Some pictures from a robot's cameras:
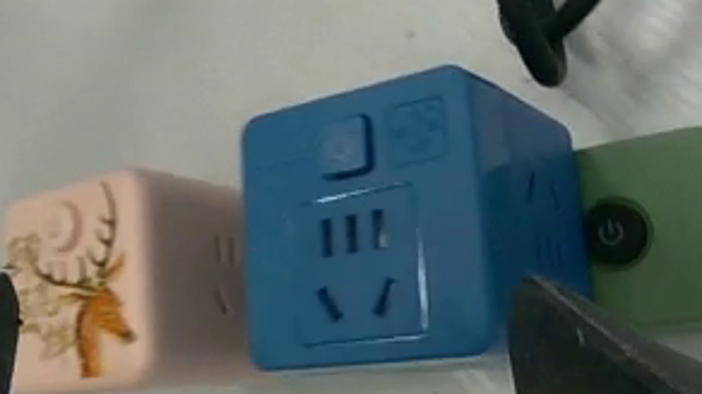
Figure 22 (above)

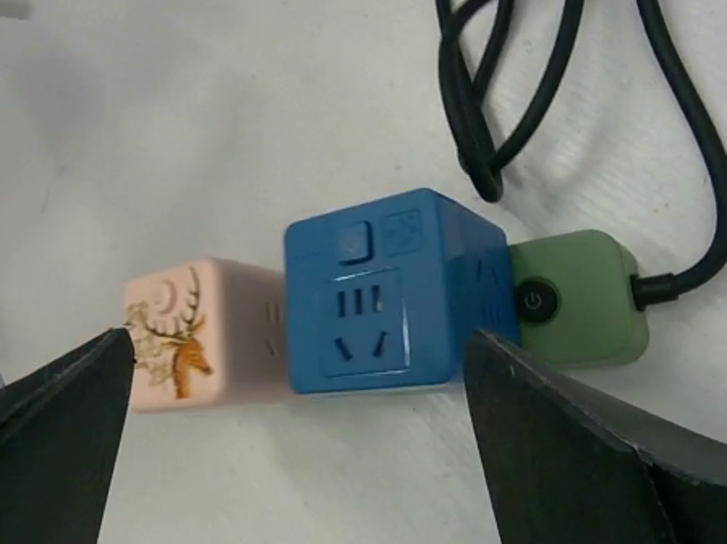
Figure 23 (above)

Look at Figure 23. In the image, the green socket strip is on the right.
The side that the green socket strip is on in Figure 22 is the right.
